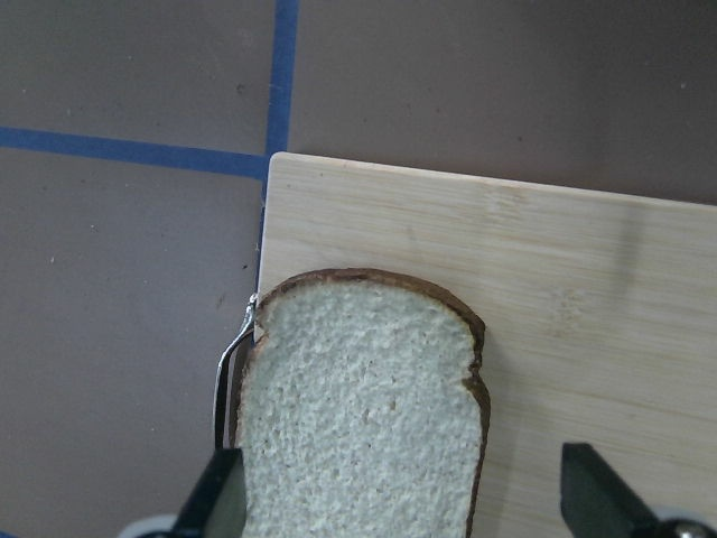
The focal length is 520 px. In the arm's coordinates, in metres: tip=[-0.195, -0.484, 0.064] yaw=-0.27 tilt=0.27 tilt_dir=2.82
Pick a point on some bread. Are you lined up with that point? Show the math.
Bread: at (362, 430)
Going straight down, the gripper lands at: (419, 411)
Offset right in the picture ~ -0.023 m
Offset up in the picture ~ -0.011 m
Picture right, in the arm's axes = (cos(yaw), sin(yaw)) = (cos(-0.27), sin(-0.27)) = (0.964, -0.267)
Picture up, in the arm's axes = (-sin(yaw), cos(yaw)) = (0.267, 0.964)
Move = offset right * picture right + offset up * picture up = -0.023 * (0.964, -0.267) + (-0.011) * (0.267, 0.964) = (-0.025, -0.004) m
New position = tip + move = (-0.195, -0.484) + (-0.025, -0.004) = (-0.220, -0.488) m
Distance to move = sqrt((-0.025)**2 + (-0.004)**2) = 0.025 m
Lined up (within 0.02 m)? 0.025 >= 0.02, so no
